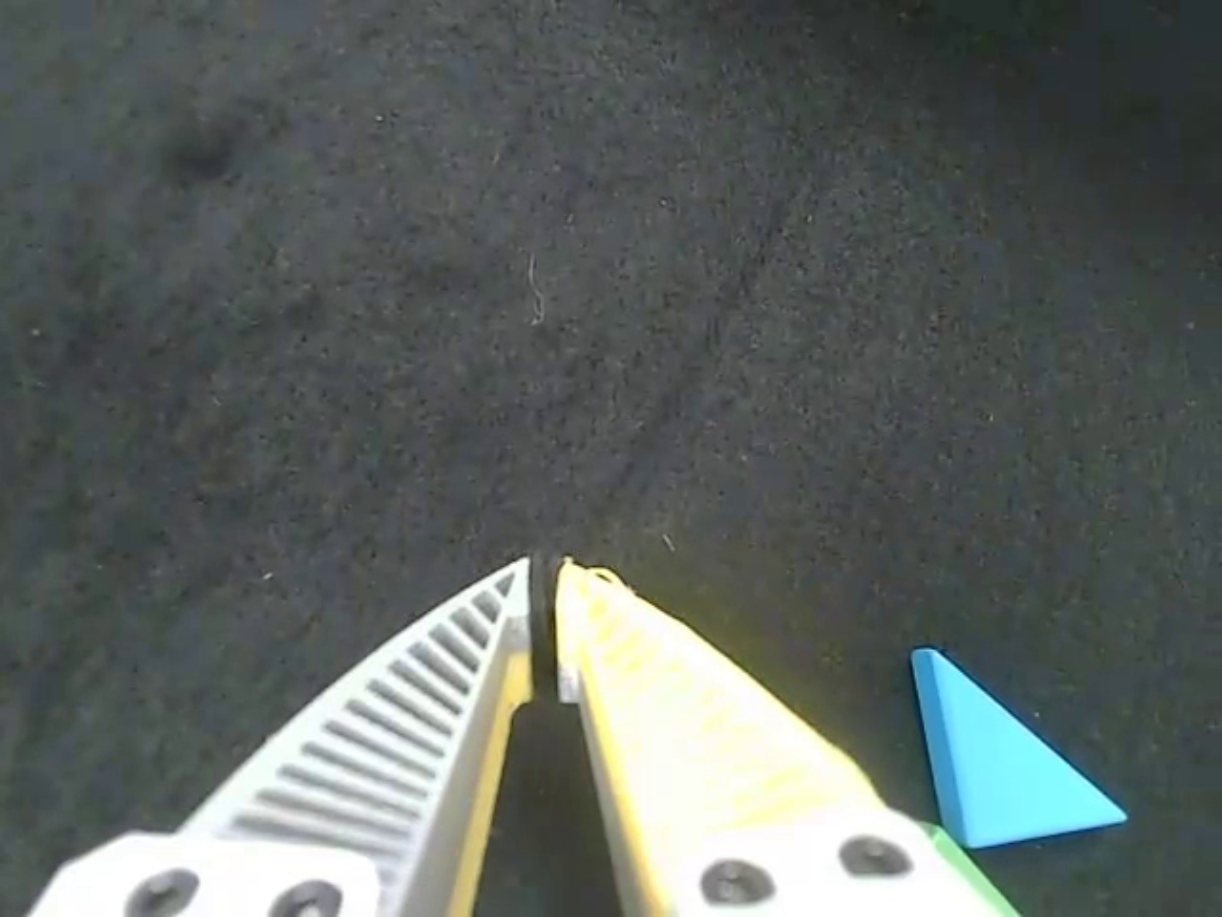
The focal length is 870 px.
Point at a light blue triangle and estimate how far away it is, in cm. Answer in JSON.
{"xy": [995, 767], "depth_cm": 15.1}
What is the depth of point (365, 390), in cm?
15.6
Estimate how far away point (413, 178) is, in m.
0.169
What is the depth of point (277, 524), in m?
0.147
